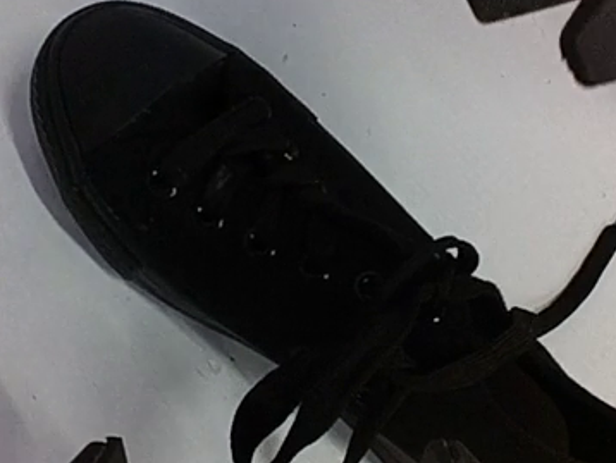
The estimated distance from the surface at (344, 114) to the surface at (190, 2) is 9 centimeters.
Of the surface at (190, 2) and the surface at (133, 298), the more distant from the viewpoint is the surface at (190, 2).
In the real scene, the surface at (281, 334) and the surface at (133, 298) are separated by 6 centimeters, point to point.
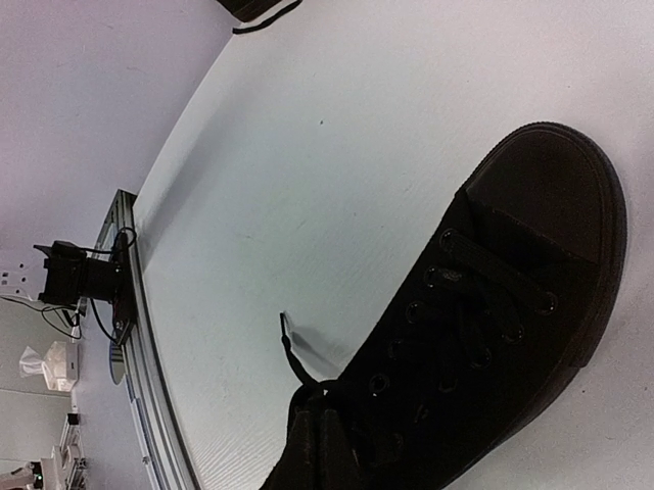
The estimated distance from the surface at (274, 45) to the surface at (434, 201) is 31 centimeters.
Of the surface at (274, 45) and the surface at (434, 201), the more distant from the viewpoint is the surface at (274, 45).
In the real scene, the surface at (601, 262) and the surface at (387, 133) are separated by 16 centimeters, point to point.
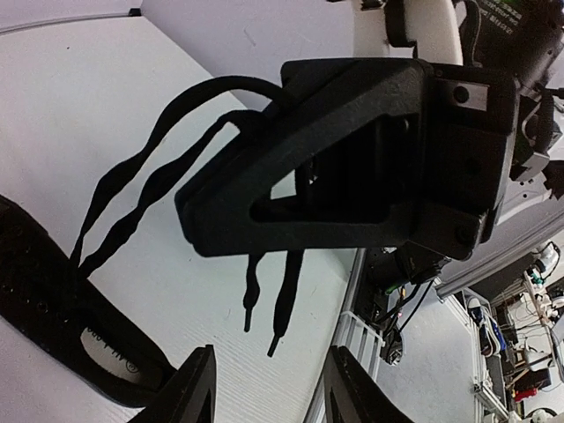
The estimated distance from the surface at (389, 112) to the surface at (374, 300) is 45 centimeters.
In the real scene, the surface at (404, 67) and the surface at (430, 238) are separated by 6 centimeters, point to point.
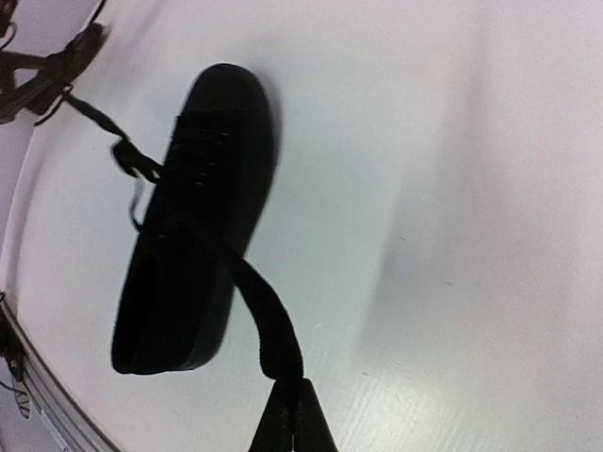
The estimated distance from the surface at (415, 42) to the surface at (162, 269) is 25 centimeters.
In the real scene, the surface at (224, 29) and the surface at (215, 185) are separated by 21 centimeters, point to point.
